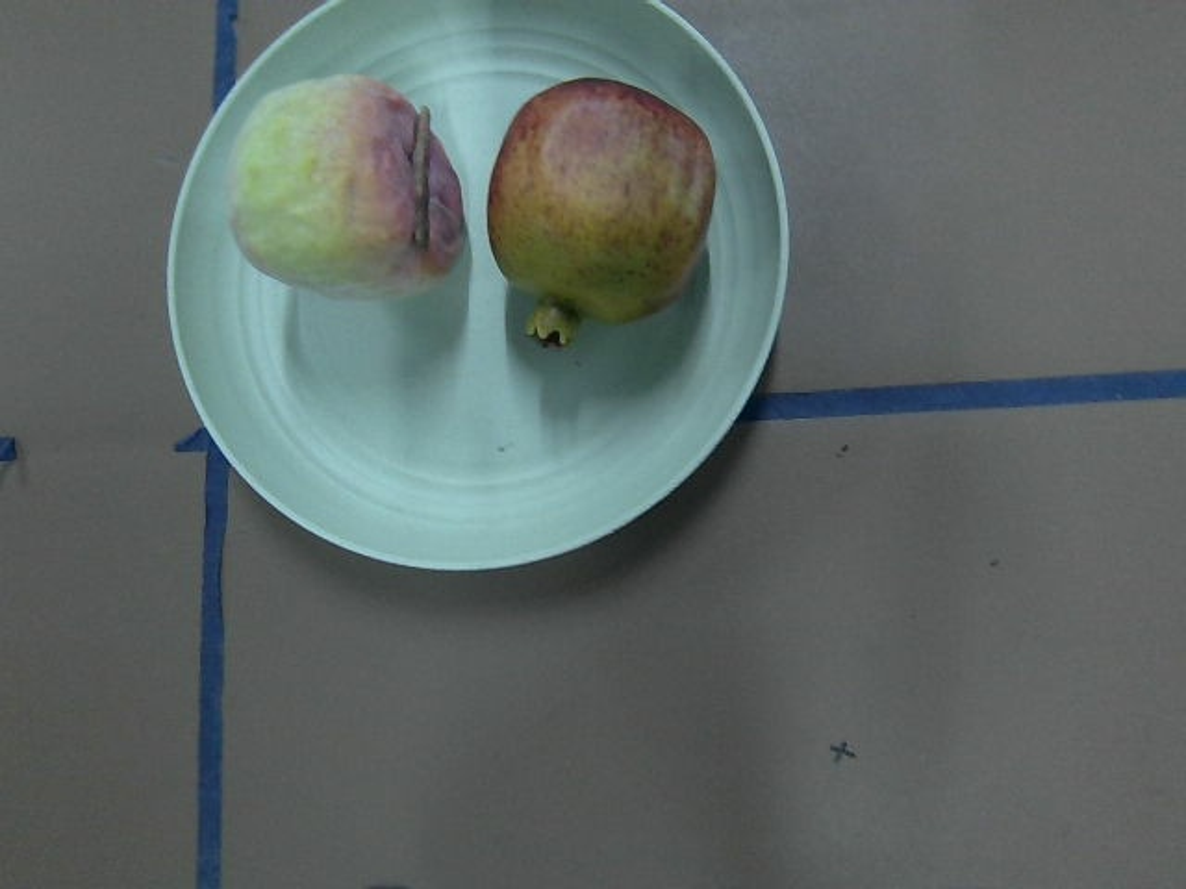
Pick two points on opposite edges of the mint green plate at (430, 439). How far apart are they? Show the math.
Physical span ≈ 22.6 cm
Edges: (169, 284), (784, 284)
Span in the image = 784 - 169 = 615 px
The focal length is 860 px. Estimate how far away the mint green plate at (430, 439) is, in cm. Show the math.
Distance = focal length · physical span / span in the image = 860 · 22.6 / 615 = 31.6 cm
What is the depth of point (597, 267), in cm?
26.6
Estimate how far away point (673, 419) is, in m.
0.311
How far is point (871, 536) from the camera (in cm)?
31.2
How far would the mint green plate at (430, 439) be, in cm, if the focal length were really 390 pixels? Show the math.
Distance = focal length · physical span / span in the image = 390 · 22.6 / 615 = 14.3 cm
